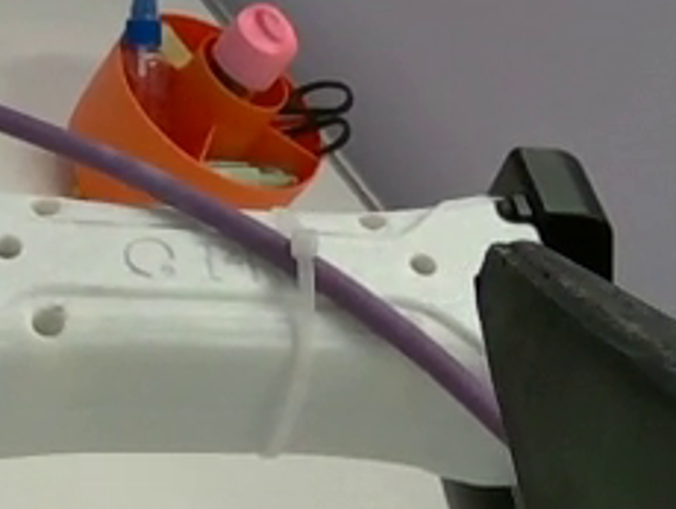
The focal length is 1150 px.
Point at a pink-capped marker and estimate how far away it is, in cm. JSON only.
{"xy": [254, 48], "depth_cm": 65.9}
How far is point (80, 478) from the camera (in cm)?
58.2
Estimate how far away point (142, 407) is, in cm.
27.5
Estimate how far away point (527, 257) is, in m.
0.14
